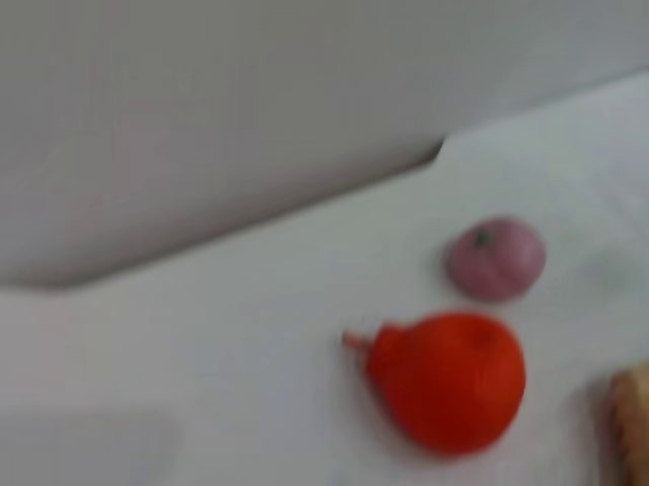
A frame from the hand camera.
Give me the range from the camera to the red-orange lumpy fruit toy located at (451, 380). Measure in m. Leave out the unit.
0.324

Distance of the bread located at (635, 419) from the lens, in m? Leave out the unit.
0.382

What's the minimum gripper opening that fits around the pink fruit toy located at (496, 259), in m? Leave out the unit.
0.065

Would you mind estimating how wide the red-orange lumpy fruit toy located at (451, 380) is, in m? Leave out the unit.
0.087

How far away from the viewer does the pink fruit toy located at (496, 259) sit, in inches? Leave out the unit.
16.7

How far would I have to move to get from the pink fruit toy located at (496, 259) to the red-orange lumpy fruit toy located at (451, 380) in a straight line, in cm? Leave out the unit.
12.7

